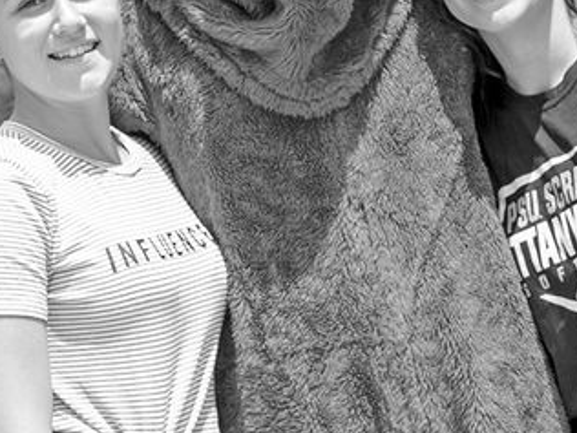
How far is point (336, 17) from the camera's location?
3.04 meters

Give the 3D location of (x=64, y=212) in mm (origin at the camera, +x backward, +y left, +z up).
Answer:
(-2763, 373, 6)

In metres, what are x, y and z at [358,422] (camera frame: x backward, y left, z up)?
(-3.02, -0.13, -0.38)

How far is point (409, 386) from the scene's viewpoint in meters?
2.99

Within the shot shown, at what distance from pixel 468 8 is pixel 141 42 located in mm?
633

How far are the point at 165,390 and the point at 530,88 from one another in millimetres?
930

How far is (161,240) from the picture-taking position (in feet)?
9.43

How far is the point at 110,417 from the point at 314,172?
608 millimetres

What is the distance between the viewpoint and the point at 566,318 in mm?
3025

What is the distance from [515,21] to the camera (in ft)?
10.0

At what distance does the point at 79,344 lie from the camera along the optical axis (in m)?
2.74

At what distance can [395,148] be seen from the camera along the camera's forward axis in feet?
10.0

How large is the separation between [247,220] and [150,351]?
0.37 metres

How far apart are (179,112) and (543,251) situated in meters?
0.73

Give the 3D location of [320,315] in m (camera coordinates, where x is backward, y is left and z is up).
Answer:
(-3.01, -0.06, -0.18)

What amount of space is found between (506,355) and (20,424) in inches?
36.7

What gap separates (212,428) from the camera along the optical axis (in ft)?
9.64

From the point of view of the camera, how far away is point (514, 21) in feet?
10.0
